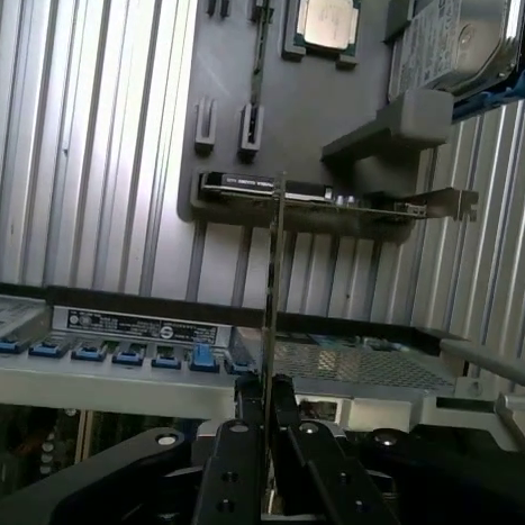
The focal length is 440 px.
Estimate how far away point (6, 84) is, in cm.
34.1
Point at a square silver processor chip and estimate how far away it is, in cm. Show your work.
Pixel: (327, 18)
Edge pixels: (298, 17), (357, 23)
Size in pixels = √((357 - 298)² + (23 - 17)²) = 59 px
Real size ≈ 4.9 cm
Distance from the camera = focal length × real size / size in pixels = 440 × 4.9 / 59 = 36.5 cm
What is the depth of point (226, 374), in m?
0.24
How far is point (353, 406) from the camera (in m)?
0.22
